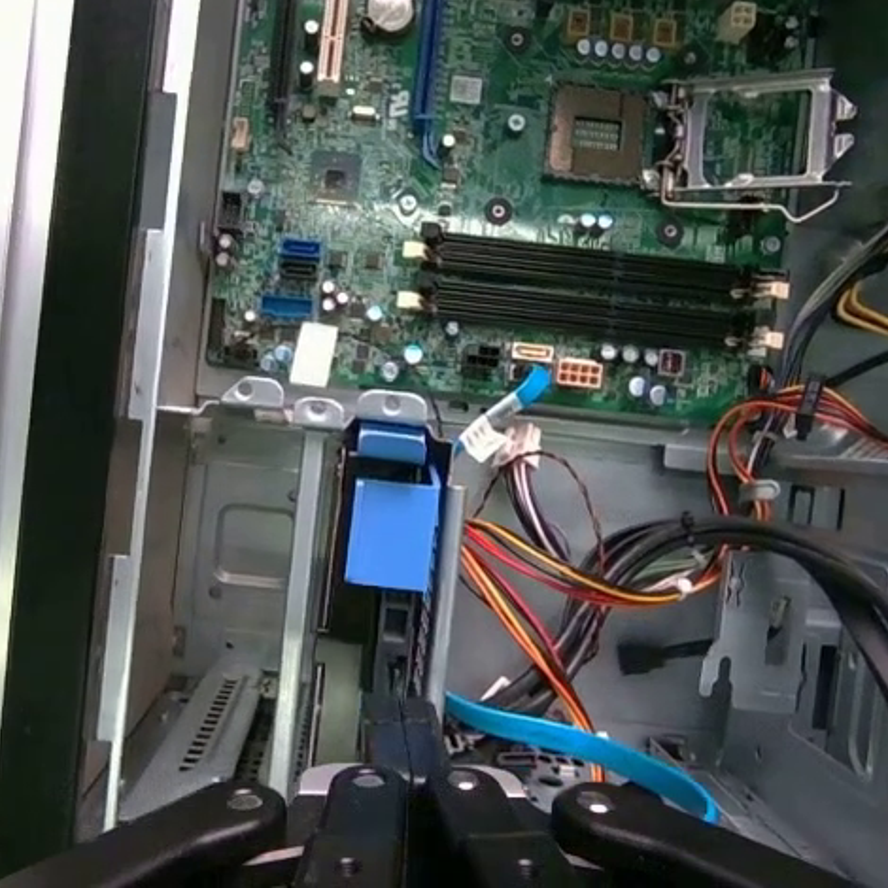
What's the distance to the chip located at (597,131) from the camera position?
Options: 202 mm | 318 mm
318 mm
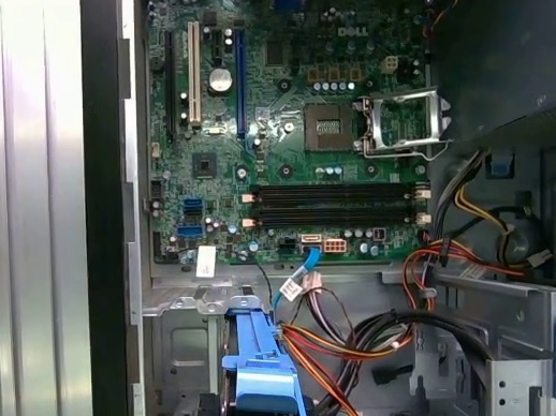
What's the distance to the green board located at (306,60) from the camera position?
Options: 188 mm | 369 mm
369 mm
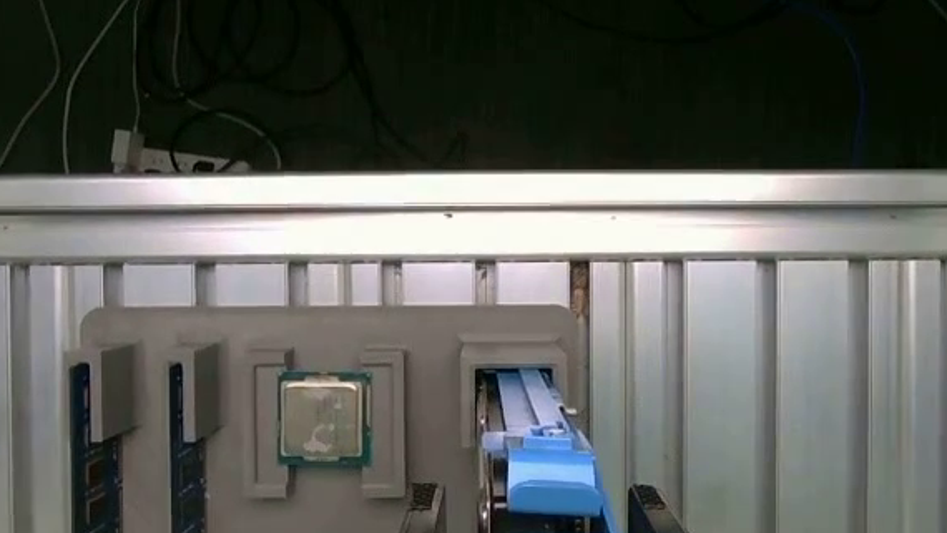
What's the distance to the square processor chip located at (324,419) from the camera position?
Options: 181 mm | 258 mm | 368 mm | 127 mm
258 mm
